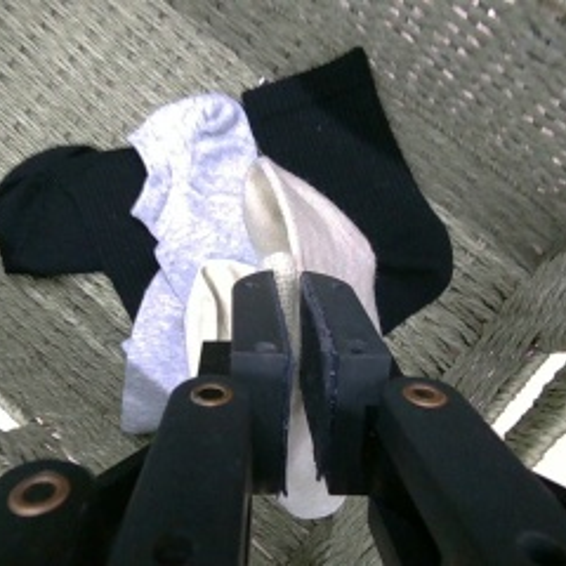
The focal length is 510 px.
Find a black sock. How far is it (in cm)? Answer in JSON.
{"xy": [324, 135], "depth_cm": 28.8}
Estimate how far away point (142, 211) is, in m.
0.27
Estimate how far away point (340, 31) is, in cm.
28.0
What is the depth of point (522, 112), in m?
0.24
